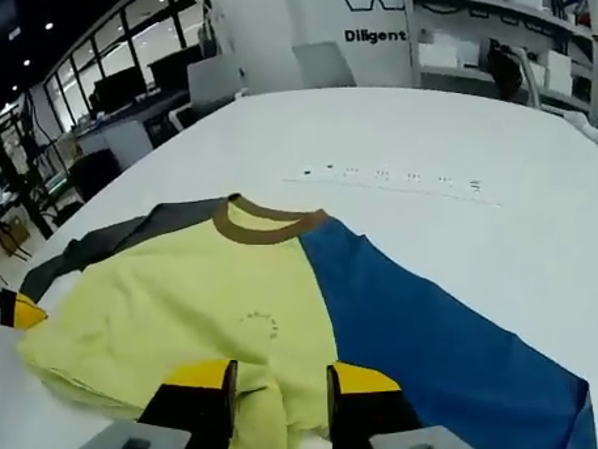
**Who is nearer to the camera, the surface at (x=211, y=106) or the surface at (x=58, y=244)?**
The surface at (x=58, y=244)

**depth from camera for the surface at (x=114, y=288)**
9.9 in

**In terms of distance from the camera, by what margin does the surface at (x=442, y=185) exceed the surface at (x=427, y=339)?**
5.8 in

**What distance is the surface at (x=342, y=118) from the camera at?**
22.3 in

